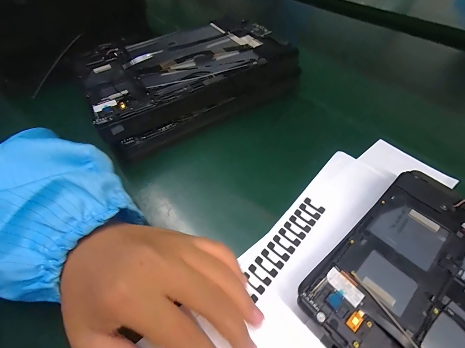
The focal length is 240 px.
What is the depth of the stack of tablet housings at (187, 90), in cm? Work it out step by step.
Edges: (96, 129), (290, 42)
Actual size ≈ 27.2 cm
Apparent size = √((290 - 96)² + (129 - 42)²) = 213 px
Depth = focal length × actual size / apparent size = 240 × 27.2 / 213 = 30.6 cm
